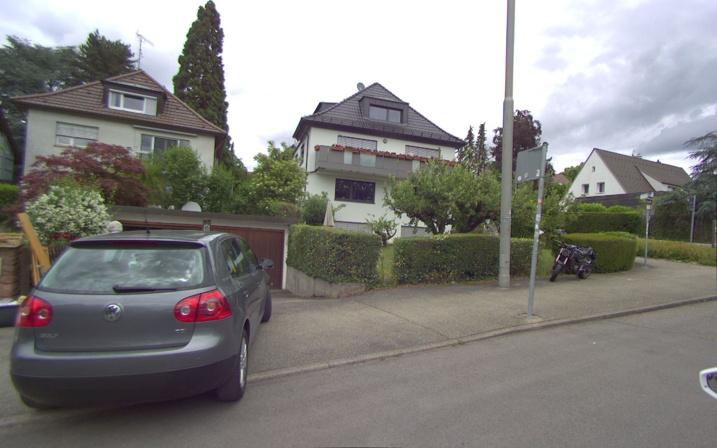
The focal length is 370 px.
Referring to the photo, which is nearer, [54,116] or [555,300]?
[555,300]

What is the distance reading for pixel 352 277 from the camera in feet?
28.4

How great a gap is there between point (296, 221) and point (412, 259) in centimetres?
503

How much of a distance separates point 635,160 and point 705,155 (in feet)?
71.0

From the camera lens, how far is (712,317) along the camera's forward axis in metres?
6.55

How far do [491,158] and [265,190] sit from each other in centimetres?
5390

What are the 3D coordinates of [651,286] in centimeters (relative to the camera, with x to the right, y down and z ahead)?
(743, 148, 943)

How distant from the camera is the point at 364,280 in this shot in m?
8.75

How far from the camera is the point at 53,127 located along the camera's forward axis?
21087mm

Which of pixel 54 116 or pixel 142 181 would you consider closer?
pixel 142 181

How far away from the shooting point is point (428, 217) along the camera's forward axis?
15.2m

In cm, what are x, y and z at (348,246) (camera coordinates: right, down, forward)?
(-28, 44, 864)

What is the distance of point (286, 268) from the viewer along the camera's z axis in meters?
12.7

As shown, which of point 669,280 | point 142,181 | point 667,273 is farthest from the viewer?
point 142,181

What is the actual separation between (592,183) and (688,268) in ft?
126

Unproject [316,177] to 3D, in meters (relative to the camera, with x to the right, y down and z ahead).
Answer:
(-2.89, -3.07, 23.98)

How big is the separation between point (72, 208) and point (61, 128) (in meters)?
16.9

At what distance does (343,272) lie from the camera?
8648mm

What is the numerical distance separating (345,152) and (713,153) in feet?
95.7

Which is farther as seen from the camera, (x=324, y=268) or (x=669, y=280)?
(x=669, y=280)

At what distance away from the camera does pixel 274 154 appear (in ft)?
58.7

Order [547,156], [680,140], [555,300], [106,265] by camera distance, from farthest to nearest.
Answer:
[547,156] → [680,140] → [555,300] → [106,265]

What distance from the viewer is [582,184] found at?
4867 centimetres
